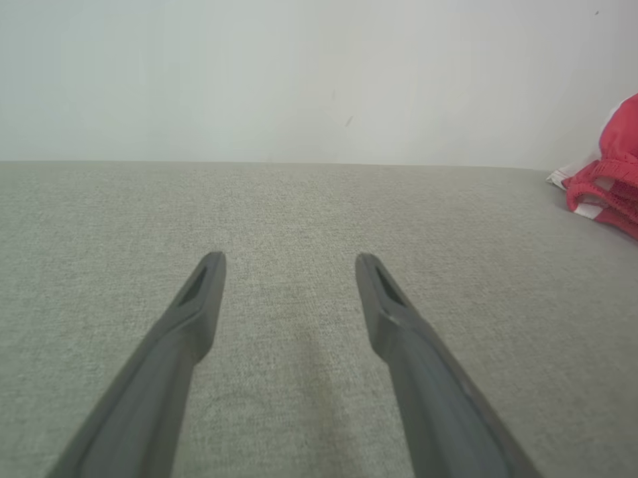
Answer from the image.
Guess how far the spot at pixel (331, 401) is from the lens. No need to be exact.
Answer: 13 cm
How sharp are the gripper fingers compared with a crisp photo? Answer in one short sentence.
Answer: The gripper fingers look soft and slightly out of focus.
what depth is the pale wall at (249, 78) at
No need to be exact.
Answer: 45 cm
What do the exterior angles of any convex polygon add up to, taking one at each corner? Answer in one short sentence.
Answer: They always add up to 360 degrees.
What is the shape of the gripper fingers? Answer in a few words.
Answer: Long, tapering, with rounded tips
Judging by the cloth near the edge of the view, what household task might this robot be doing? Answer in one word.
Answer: Laundry
